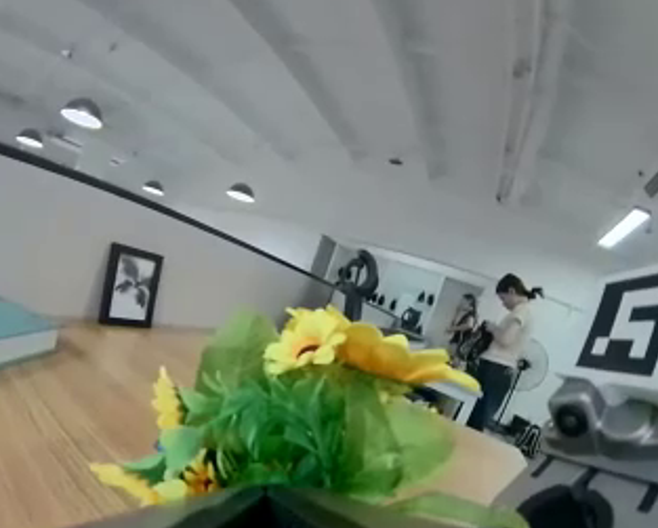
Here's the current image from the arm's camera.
What's the camera-distance offset of point (310, 213) beyond point (15, 474)? (Unit: cm) Return JSON. -> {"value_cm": 587}
How far apart, point to point, are point (535, 409) and point (310, 213)? (Unit: cm) Return JSON. -> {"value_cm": 493}
Measure how much further back point (516, 238) is relative to point (535, 409). (Unit: cm) Return JSON. -> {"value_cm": 65}
How far is point (15, 474) from point (322, 207)? (Unit: cm) Return JSON. -> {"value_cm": 593}
What is the depth value of point (322, 207)? (Unit: cm) Return JSON. -> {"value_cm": 592}
How far back from the lens is point (249, 47)? (Unit: cm) Return JSON. -> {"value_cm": 344}
Say the depth of point (179, 282). (Unit: cm) Return JSON. -> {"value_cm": 65}
